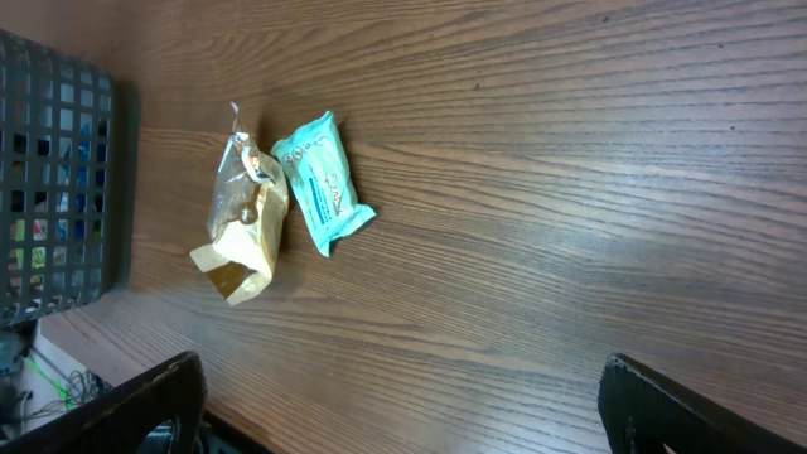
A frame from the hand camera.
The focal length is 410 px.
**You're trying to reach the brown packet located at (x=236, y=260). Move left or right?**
Left.

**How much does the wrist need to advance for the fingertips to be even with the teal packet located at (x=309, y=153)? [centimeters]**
32.6 cm.

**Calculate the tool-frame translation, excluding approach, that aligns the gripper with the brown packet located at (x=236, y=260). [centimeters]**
16.7 cm left; 13.2 cm down.

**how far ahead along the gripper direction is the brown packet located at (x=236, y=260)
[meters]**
0.287 m.

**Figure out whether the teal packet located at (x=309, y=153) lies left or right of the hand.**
Left.

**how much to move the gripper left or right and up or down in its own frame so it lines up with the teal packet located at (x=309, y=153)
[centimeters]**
9.2 cm left; 3.2 cm down.

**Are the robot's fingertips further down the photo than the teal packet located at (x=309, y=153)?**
Yes.

